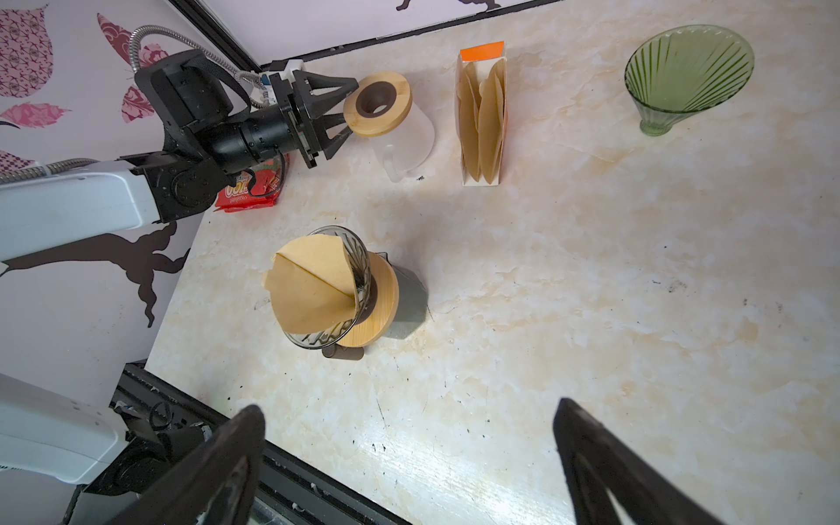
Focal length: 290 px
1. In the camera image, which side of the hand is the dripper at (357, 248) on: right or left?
left
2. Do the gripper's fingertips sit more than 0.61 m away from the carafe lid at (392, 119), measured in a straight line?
no
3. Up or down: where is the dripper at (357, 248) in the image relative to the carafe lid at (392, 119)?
down
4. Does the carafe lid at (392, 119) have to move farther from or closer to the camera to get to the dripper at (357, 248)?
closer
